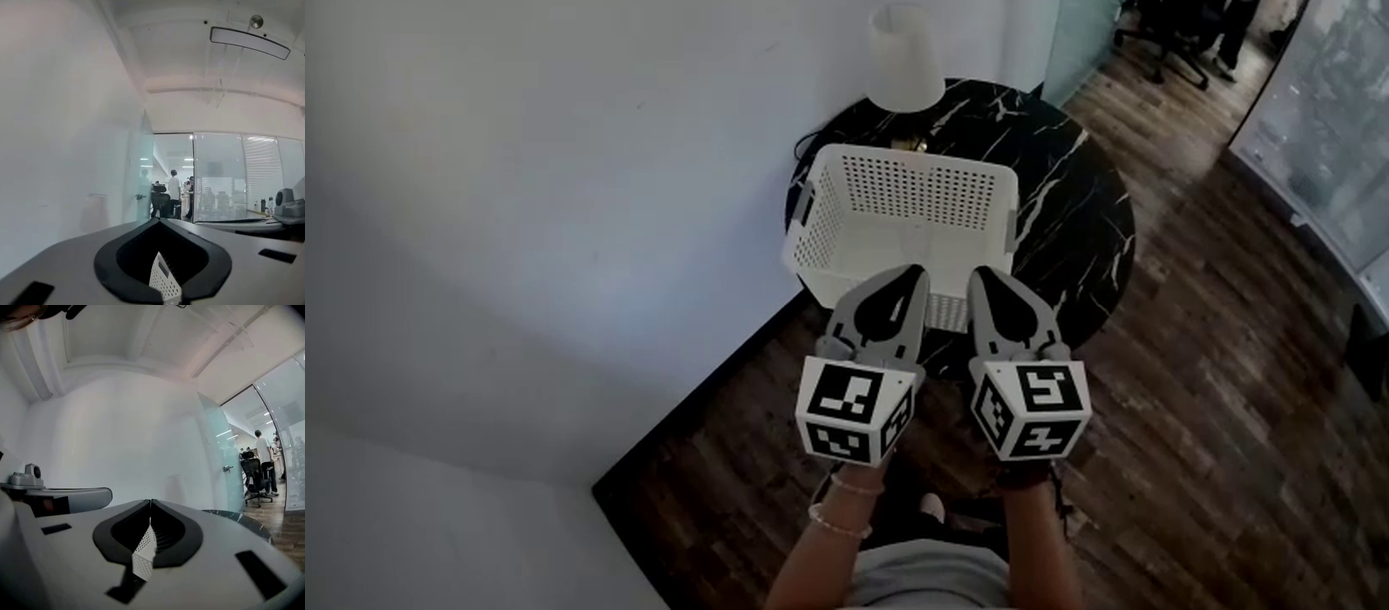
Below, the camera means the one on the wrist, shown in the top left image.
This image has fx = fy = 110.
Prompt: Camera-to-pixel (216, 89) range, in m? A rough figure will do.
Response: 2.3

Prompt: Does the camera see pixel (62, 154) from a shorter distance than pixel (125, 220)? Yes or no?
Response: yes

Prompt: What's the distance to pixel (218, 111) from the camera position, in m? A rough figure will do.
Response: 2.4

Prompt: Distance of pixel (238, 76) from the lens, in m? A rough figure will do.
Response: 1.9

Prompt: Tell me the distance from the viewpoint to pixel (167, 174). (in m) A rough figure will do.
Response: 2.4

